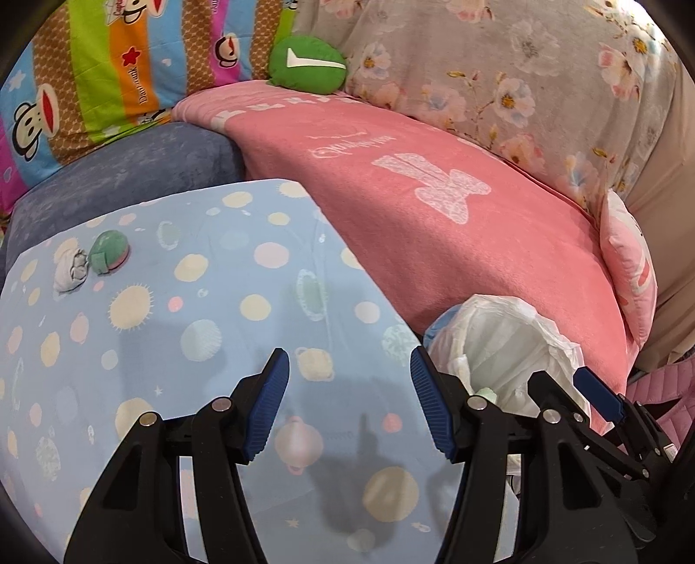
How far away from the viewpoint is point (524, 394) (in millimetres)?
356

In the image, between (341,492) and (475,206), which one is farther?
(475,206)

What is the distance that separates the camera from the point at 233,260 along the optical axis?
0.312 m

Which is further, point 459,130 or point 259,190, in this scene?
point 459,130

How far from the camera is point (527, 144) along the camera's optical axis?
2.257 ft

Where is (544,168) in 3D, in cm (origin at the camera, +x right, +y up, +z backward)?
(69.3, 40.0, -69.6)

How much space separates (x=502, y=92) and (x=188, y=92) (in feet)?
3.651

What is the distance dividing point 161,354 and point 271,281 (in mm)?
151

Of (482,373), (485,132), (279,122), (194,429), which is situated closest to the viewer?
(194,429)

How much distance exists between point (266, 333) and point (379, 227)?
27.4cm

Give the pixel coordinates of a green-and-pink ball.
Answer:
(110, 257)

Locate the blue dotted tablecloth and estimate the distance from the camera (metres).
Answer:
(196, 330), 0.239 metres

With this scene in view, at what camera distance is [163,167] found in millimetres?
486

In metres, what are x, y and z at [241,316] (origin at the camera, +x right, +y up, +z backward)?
(-0.112, -0.037, -0.262)

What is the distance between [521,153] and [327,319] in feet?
3.034

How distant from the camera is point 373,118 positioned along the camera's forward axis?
0.750 m

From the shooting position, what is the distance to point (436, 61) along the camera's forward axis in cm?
68.3

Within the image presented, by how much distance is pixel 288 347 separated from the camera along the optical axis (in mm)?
253

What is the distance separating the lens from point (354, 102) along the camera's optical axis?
90.8 cm
